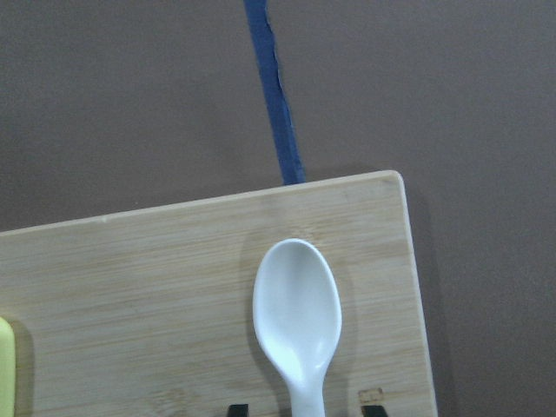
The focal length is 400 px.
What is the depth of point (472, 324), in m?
0.18
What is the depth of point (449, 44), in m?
0.18
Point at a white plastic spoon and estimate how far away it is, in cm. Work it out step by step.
Location: (297, 307)
Endpoints: (254, 327), (341, 327)
Size in pixels = 341 - 254 = 87 px
Real size ≈ 3.3 cm
Distance from the camera = focal length × real size / size in pixels = 400 × 3.3 / 87 = 15.2 cm
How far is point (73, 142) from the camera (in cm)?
17.4
